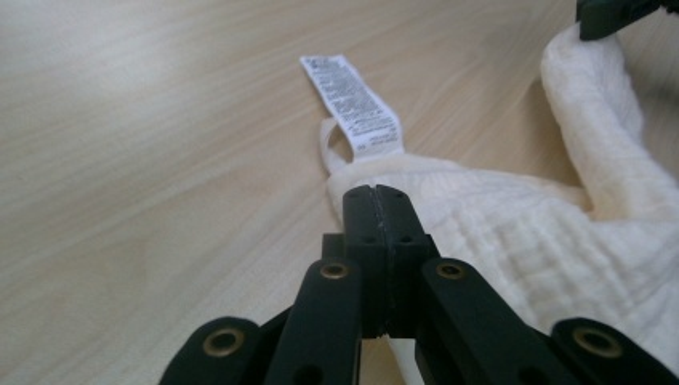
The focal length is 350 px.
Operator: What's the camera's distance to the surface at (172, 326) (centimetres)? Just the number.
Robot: 12.0
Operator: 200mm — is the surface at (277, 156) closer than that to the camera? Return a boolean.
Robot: true
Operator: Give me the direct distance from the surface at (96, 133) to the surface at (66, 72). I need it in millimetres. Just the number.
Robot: 46
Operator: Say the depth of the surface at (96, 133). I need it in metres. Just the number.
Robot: 0.157
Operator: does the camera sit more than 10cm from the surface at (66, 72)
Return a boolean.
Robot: true
